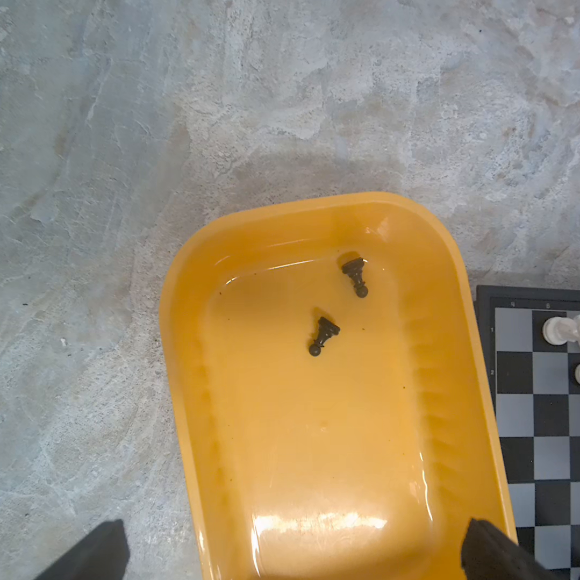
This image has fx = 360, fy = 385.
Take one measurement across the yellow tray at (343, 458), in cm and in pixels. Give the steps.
True span ≈ 16.4 cm
Edges: (181, 452), (490, 398)
Apparent span = √((490 - 181)² + (452 - 398)²) = 314 px
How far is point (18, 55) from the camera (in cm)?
23.5
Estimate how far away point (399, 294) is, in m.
0.255
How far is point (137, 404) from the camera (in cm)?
23.5
